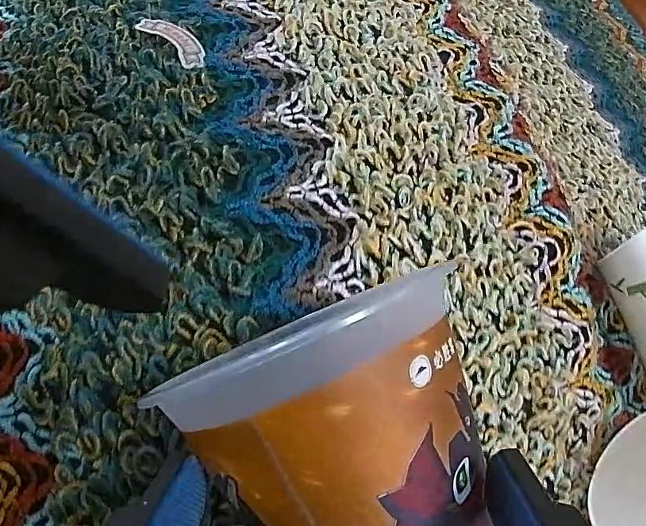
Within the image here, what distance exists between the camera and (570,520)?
7.5 cm

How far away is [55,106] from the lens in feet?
0.571

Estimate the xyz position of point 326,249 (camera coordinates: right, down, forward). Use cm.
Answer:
(0.1, -0.5, 18.7)

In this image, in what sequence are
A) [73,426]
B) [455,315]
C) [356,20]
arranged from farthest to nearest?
[356,20] → [455,315] → [73,426]

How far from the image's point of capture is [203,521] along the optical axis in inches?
5.33

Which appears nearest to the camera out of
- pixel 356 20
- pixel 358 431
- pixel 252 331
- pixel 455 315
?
pixel 358 431

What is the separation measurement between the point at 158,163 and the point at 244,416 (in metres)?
0.119

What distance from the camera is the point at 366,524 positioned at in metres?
0.089

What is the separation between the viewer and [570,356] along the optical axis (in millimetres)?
198

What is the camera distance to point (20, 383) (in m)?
0.134

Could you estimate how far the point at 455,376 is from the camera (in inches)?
4.12

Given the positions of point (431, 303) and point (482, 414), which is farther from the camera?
point (482, 414)

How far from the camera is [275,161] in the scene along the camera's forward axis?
19.4 centimetres

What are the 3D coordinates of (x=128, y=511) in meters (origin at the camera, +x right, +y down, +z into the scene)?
(-0.039, 0.047, 0.082)

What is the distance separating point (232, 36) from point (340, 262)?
0.123 meters

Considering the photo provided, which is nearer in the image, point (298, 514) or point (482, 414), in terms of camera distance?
point (298, 514)

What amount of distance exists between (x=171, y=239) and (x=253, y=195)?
0.036m

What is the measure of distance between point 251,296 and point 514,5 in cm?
29.6

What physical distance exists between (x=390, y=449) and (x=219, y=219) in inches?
4.50

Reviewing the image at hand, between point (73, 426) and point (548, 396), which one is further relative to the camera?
point (548, 396)

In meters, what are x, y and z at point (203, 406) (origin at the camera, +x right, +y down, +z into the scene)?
(-0.024, 0.028, 0.091)

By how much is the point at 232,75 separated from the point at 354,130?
0.195ft

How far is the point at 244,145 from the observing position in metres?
0.193
